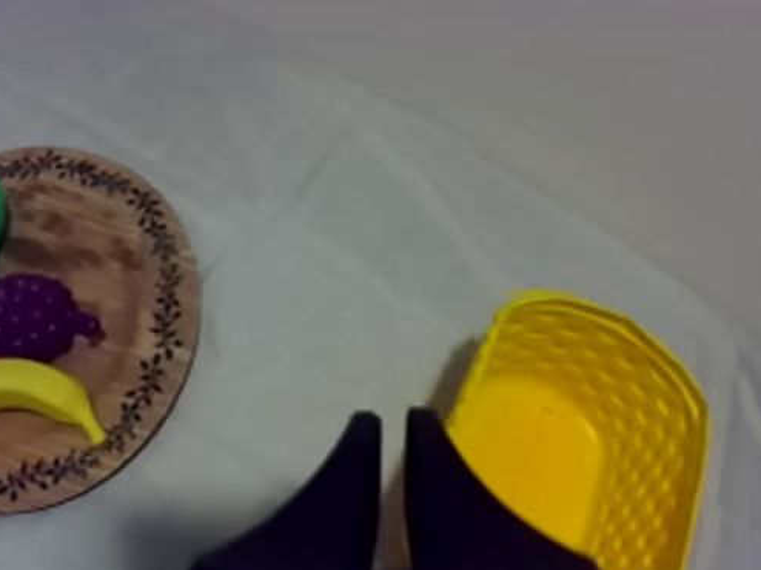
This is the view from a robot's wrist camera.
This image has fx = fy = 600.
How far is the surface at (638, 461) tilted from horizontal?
75°

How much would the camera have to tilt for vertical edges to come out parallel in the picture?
57°

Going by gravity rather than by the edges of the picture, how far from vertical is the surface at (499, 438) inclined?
88°

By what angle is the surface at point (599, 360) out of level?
84°

